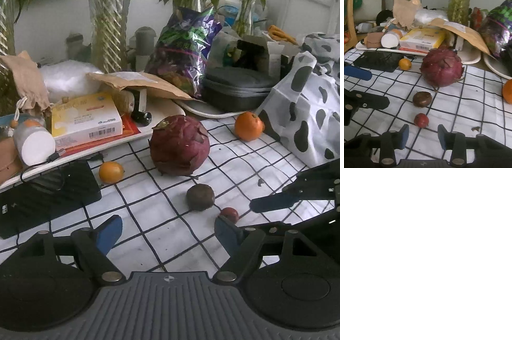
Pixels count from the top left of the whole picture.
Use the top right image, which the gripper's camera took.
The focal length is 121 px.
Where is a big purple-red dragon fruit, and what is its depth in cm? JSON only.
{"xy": [442, 67], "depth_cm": 19.2}
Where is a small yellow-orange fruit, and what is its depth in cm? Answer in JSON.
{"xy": [405, 64], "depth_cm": 26.6}
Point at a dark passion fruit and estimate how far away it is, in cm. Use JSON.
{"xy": [422, 98], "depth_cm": 19.8}
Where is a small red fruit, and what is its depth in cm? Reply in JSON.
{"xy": [421, 120], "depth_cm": 17.7}
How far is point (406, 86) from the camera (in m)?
0.244
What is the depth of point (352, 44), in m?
0.682
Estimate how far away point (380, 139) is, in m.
0.083
